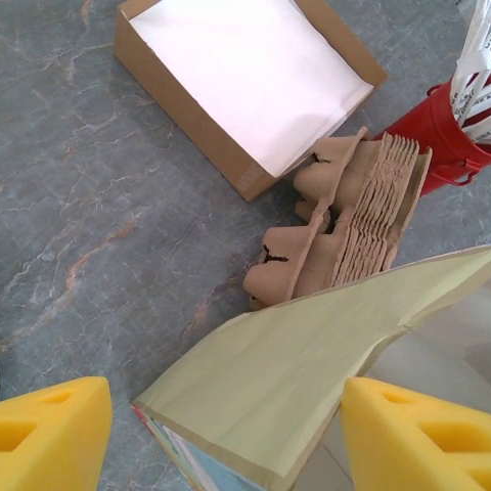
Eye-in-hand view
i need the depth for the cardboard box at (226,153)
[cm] Approx. 37.2 cm
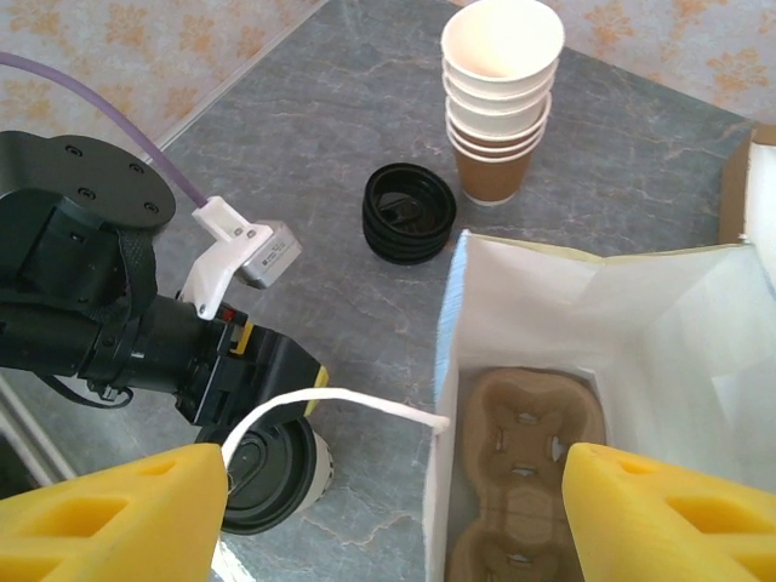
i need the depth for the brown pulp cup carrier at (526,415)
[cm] Approx. 38.3 cm
